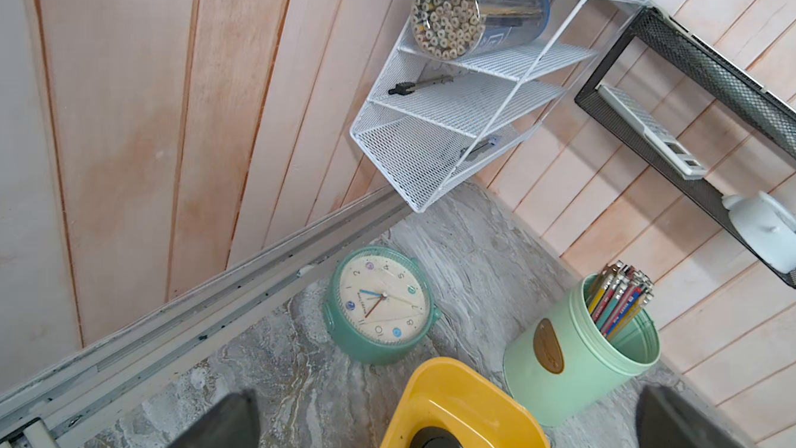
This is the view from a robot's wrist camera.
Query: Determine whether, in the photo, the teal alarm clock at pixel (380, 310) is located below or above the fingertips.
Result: Above.
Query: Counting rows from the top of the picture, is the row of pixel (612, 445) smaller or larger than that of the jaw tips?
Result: Larger.
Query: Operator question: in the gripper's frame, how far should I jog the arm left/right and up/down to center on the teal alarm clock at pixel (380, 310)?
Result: 7.4 cm left and 23.6 cm down.
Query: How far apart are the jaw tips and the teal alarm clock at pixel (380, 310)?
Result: 36.6 cm.
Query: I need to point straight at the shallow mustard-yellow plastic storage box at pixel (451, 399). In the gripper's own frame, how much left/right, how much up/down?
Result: 0.5 cm right and 30.6 cm down.
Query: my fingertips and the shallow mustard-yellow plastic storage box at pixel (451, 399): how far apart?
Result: 37.7 cm.
